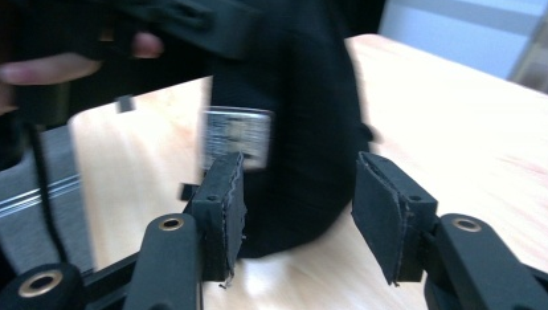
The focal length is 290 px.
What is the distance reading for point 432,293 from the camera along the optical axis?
6.5 centimetres

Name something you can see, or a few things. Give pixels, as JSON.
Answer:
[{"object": "label", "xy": [236, 137]}]

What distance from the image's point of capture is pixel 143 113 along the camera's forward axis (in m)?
0.401

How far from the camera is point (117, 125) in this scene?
1.245 feet

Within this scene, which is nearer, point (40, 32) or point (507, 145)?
point (40, 32)

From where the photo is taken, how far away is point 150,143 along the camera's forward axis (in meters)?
0.348

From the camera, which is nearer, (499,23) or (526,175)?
(526,175)

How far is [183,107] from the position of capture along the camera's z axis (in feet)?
1.342

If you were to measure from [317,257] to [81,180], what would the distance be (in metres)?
0.255

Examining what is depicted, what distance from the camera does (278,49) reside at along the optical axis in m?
0.140

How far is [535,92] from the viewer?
423mm

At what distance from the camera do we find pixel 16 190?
48.39 inches

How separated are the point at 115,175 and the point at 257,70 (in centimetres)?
23.8

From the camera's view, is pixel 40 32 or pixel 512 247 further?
pixel 512 247

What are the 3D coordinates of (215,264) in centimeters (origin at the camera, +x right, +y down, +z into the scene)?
(-1.6, 2.9, 7.6)

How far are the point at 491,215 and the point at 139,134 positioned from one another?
0.389 m

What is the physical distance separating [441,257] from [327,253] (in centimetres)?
17.8

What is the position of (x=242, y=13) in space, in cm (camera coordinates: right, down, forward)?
(-1.4, -6.2, 12.6)
